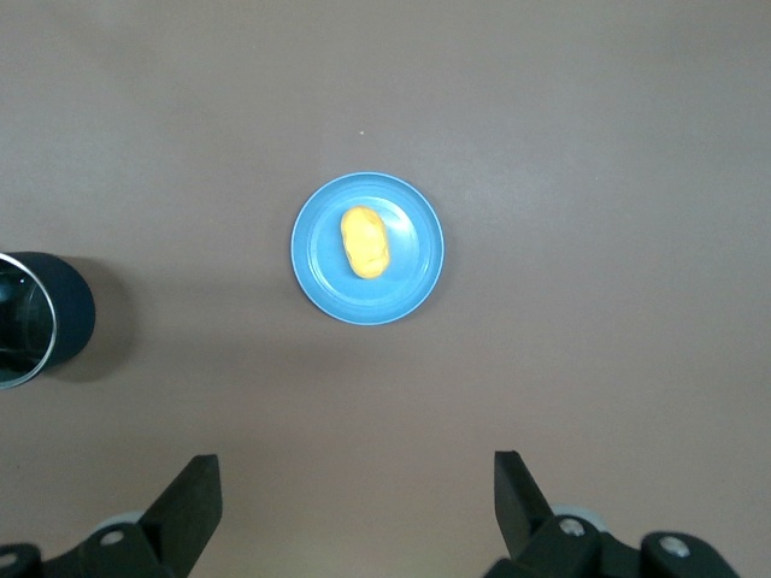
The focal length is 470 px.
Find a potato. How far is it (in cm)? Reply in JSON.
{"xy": [365, 241], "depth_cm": 57.0}
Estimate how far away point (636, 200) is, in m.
0.61
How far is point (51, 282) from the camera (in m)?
0.55
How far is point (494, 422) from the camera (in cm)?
65.7
